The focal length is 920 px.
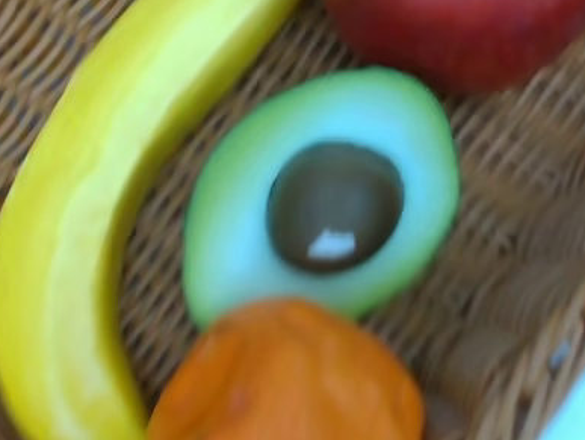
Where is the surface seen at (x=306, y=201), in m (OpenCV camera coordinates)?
(0.003, -0.004, 0.218)

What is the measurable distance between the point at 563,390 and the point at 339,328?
1.97 inches

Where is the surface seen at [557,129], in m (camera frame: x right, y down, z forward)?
(0.076, -0.026, 0.265)

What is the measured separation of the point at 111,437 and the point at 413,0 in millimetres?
129

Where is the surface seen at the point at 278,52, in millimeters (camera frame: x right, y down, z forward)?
(-4, -49, 273)

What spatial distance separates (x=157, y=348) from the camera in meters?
0.26

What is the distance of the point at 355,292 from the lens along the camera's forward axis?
0.753 feet

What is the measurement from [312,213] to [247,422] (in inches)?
2.15

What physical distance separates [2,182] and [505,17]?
5.78 inches

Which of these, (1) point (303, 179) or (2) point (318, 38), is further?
(2) point (318, 38)

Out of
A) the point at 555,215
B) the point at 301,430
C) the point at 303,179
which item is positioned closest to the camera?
the point at 301,430

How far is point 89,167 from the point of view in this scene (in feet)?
0.77

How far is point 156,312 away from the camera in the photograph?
267 mm

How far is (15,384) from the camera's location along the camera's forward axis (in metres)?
0.23

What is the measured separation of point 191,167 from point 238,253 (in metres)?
0.06

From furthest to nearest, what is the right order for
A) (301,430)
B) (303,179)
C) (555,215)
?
(555,215) > (303,179) > (301,430)

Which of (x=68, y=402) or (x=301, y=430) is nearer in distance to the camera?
(x=301, y=430)

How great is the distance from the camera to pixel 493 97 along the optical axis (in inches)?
10.55

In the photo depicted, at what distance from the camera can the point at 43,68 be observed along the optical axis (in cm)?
26.0

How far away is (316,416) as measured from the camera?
0.616 feet

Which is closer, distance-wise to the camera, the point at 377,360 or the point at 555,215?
the point at 377,360

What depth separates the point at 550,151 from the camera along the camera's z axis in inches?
10.37

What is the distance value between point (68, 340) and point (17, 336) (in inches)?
0.50
